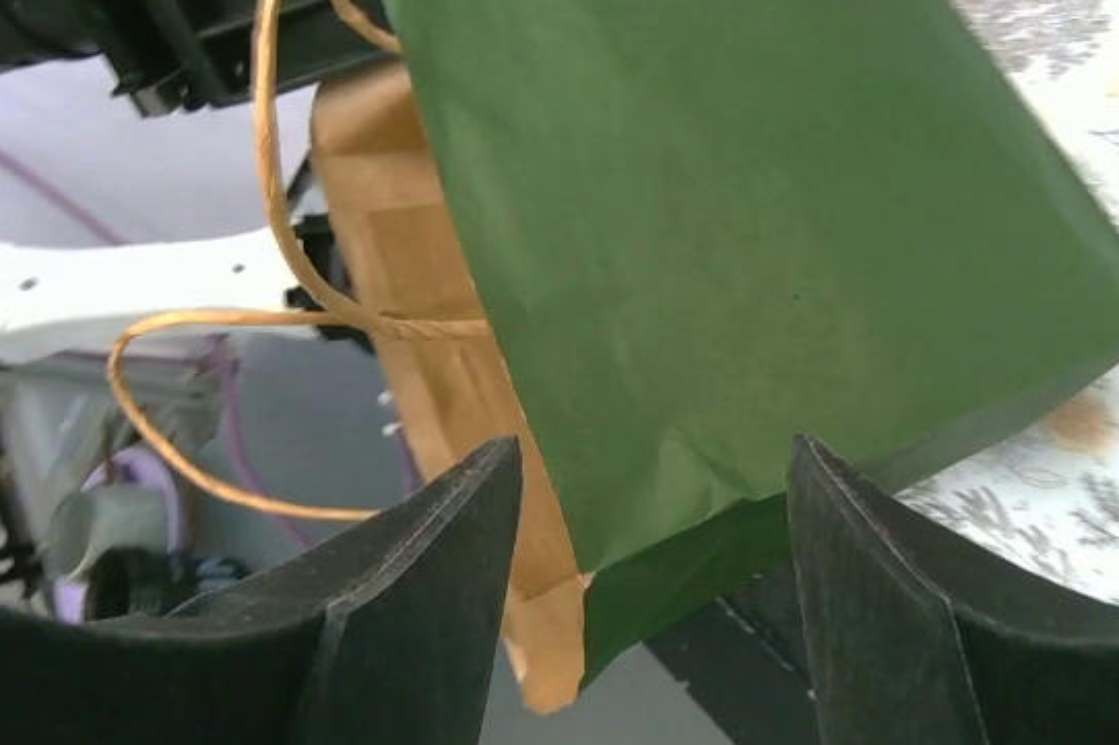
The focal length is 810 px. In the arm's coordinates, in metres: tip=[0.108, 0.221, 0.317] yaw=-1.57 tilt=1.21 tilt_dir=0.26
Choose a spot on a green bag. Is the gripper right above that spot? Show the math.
Green bag: at (762, 207)
Going straight down, the gripper lands at: (1008, 522)
Offset right in the picture ≈ -0.013 m
Offset up in the picture ≈ 0.081 m
Picture right, in the arm's axes = (cos(yaw), sin(yaw)) = (cos(-1.57), sin(-1.57)) = (0.001, -1.000)
Picture up, in the arm's axes = (-sin(yaw), cos(yaw)) = (1.000, 0.001)
Move = offset right × picture right + offset up × picture up = -0.013 × (0.001, -1.000) + 0.081 × (1.000, 0.001) = (0.081, 0.013) m
New position = tip + move = (0.108, 0.221) + (0.081, 0.013) = (0.189, 0.234) m
Length of the move = √(0.081² + 0.013²) = 0.082 m
Lined up (within 0.02 m)? 0.082 ≥ 0.02, so no
